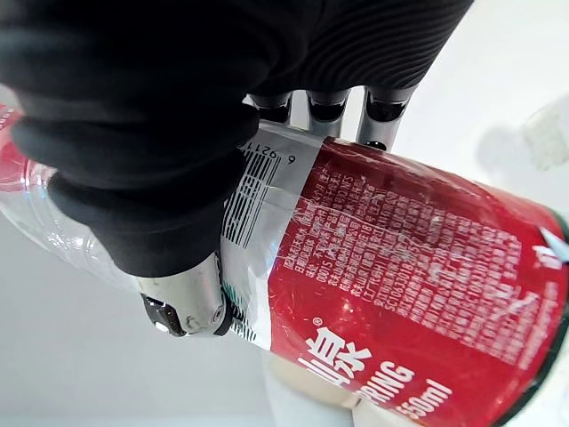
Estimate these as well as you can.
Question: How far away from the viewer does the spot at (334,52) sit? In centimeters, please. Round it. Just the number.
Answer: 7

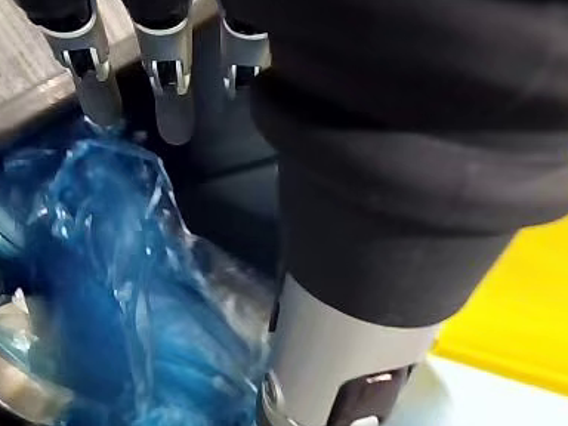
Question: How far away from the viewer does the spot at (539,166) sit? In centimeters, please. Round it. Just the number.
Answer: 7

